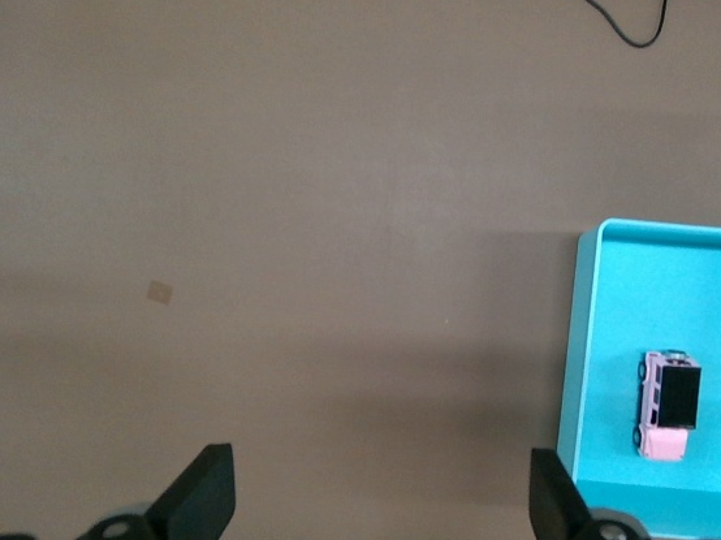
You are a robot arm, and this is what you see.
The longest measurement of the pink jeep toy at (669, 374) is around 12.6 cm.
